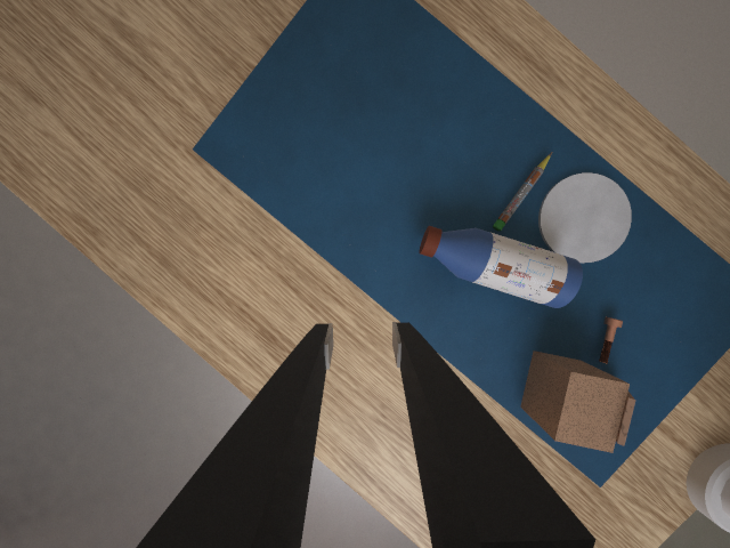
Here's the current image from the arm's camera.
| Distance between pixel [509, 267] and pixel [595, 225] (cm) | 13.2 |
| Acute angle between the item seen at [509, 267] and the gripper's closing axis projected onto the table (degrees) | 18 |
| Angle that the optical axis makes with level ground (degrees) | 87 |
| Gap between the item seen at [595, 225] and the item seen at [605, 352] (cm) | 6.2 |
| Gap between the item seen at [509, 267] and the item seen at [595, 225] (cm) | 1.1 |
